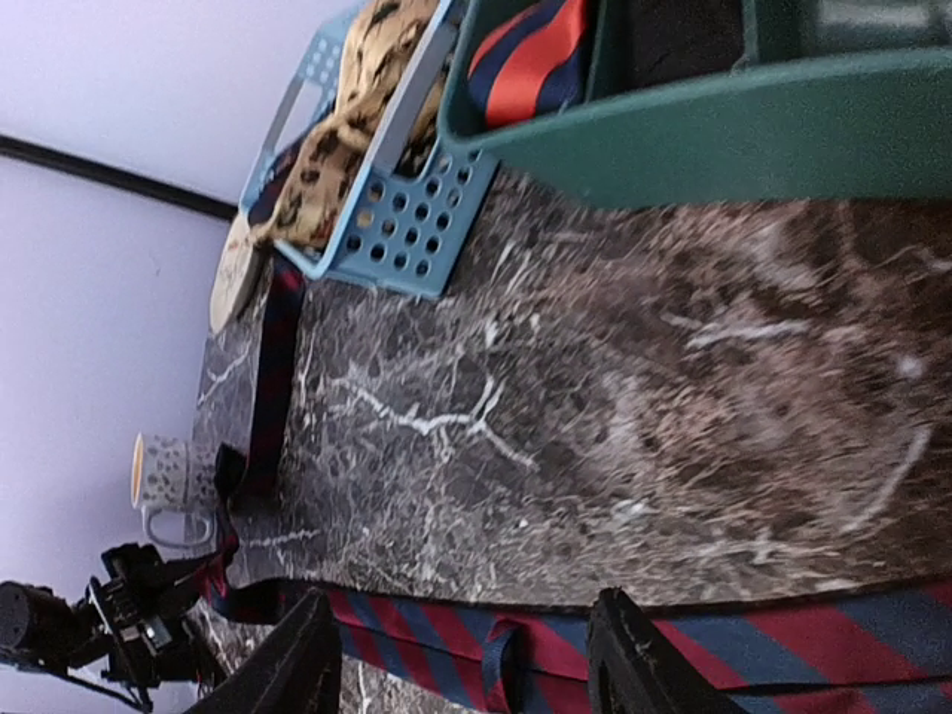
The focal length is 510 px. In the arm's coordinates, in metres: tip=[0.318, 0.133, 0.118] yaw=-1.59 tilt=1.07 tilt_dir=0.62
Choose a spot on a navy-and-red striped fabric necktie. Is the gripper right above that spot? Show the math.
Navy-and-red striped fabric necktie: pixel (527, 67)
Going straight down, the gripper lands at: (686, 565)
Gap right in the image ≈ 0.005 m (measured in the arm's xy plane; from this camera angle, the point appears left of the landing spot)
Gap up in the image ≈ 0.174 m
Image right, in the arm's axes = (cos(yaw), sin(yaw)) = (cos(-1.59), sin(-1.59)) = (-0.019, -1.000)
Image up, in the arm's axes = (-sin(yaw), cos(yaw)) = (1.000, -0.019)
Move = gap right × image right + gap up × image up = 0.005 × (-0.019, -1.000) + 0.174 × (1.000, -0.019) = (0.174, -0.008) m
New position = tip + move = (0.318, 0.133) + (0.174, -0.008) = (0.492, 0.125) m
Distance to move = √(0.174² + (-0.008)²) = 0.174 m
Lined up (within 0.02 m)? 0.174 ≥ 0.02, so no
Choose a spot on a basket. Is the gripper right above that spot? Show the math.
Basket: pixel (402, 229)
Going straight down, the gripper lands at: (686, 565)
Gap right in the image ≈ -0.115 m
Gap up in the image ≈ 0.173 m
Image right, in the arm's axes = (cos(yaw), sin(yaw)) = (cos(-1.59), sin(-1.59)) = (-0.019, -1.000)
Image up, in the arm's axes = (-sin(yaw), cos(yaw)) = (1.000, -0.019)
Move = gap right × image right + gap up × image up = -0.115 × (-0.019, -1.000) + 0.173 × (1.000, -0.019) = (0.175, 0.112) m
New position = tip + move = (0.318, 0.133) + (0.175, 0.112) = (0.493, 0.245) m
Distance to move = √(0.175² + 0.112²) = 0.208 m
Lined up (within 0.02 m)? 0.208 ≥ 0.02, so no
